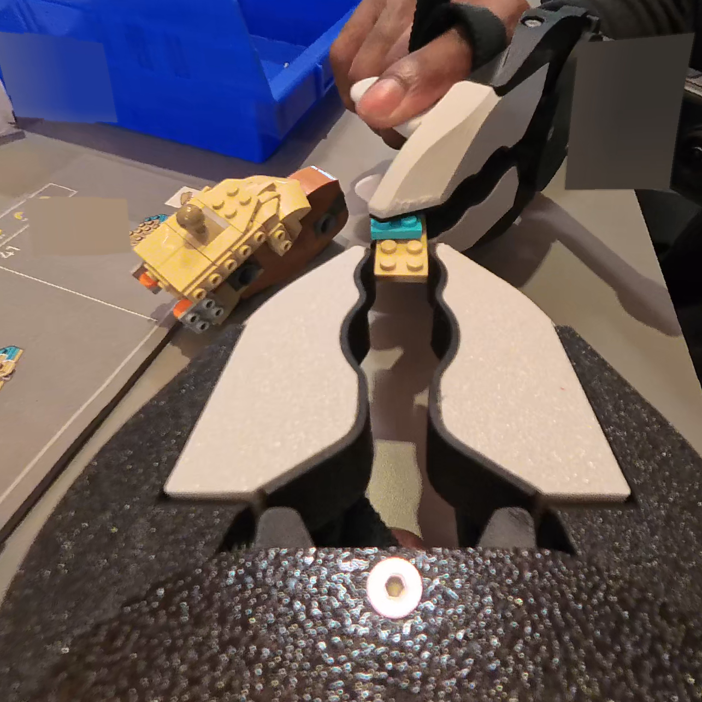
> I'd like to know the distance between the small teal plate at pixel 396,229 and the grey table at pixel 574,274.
159 mm
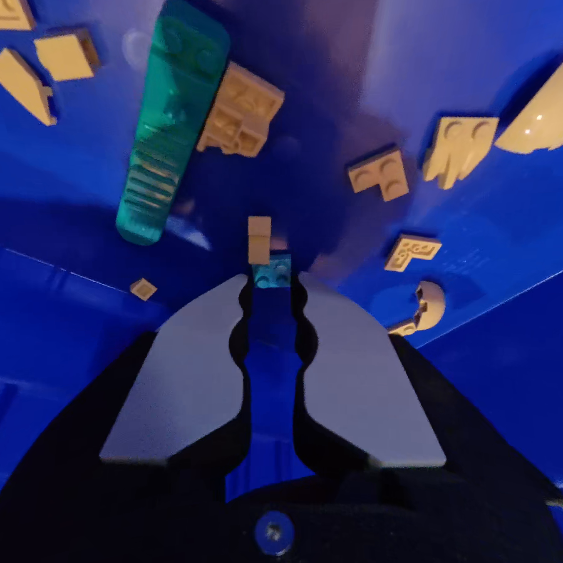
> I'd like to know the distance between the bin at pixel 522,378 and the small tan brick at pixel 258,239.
129 mm
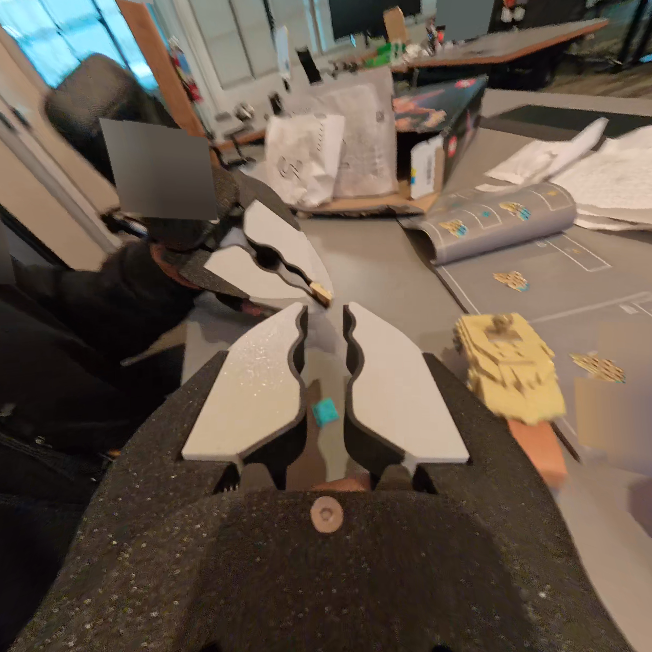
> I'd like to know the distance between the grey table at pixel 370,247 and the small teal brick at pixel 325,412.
216 mm
